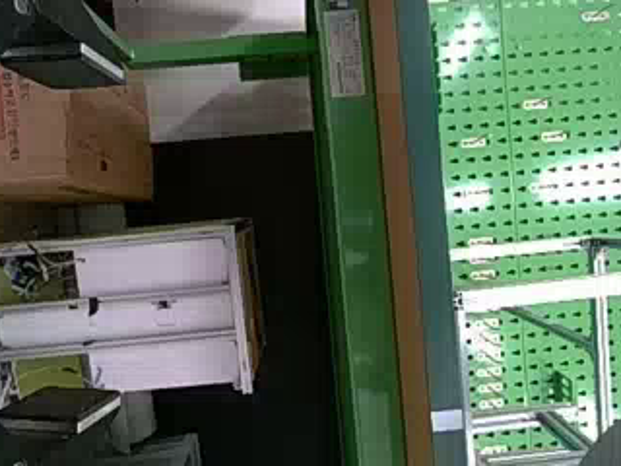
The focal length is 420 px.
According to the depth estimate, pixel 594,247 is 2.6 ft from the camera.
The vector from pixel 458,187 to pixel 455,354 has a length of 3.2 ft.
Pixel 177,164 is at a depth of 4.3 ft.
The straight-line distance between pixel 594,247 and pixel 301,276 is 2.5 ft.
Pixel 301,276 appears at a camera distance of 4.2 ft.
